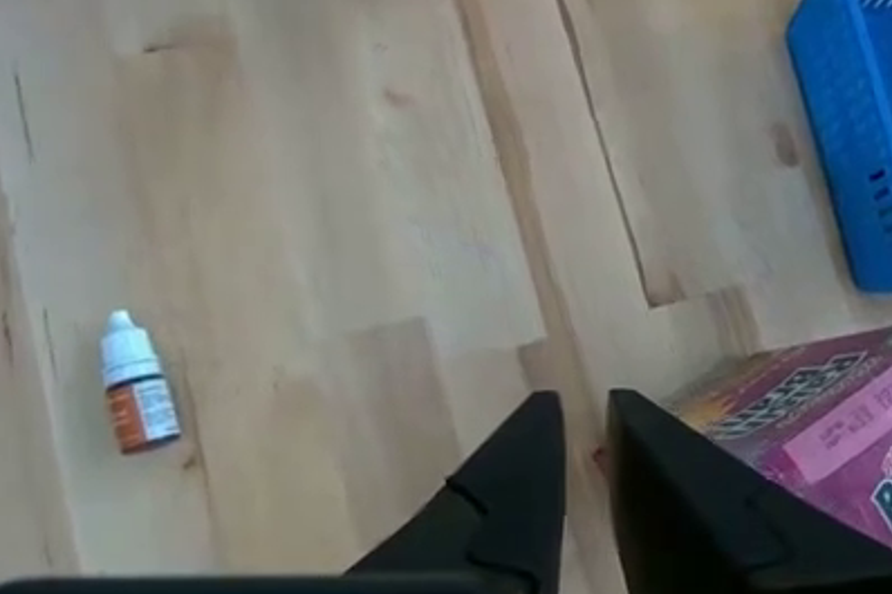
Which side edge of the image is the blue slotted plastic basket near (868, 108) close to, left or right? -> right
In standard image coordinates, is the x value of the small brown white-capped dropper bottle near (137, 386) greater than half the image width? -> no
